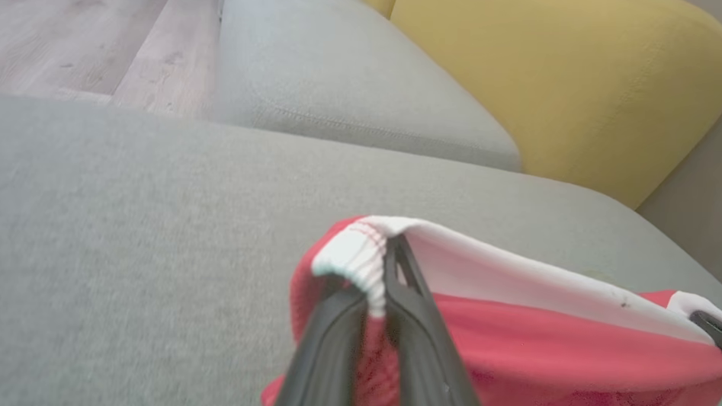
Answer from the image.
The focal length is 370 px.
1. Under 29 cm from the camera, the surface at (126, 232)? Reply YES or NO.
YES.
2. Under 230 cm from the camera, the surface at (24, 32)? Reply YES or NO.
YES.
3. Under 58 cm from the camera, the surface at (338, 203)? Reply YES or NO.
YES.
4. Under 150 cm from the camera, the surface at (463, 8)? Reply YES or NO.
YES.
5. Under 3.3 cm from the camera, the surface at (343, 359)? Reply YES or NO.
NO.
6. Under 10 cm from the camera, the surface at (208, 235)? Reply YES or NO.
NO.
